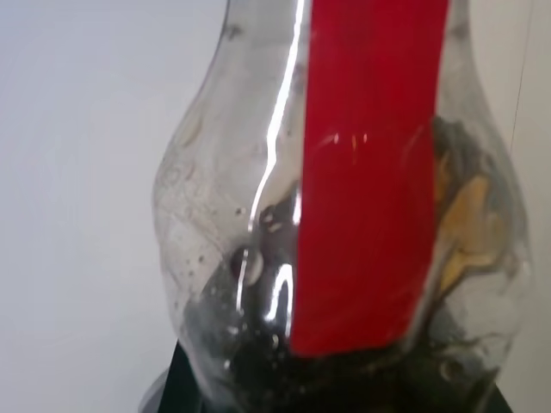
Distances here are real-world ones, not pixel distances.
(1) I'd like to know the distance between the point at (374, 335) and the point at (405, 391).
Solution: Approximately 0.6 in
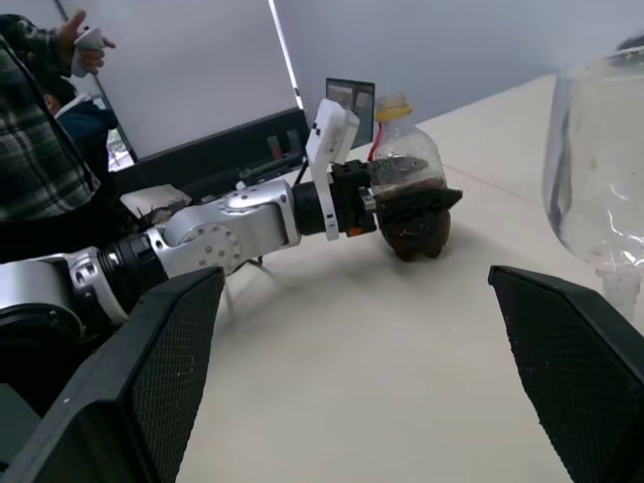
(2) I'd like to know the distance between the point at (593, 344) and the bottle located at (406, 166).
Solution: Approximately 12.2 in
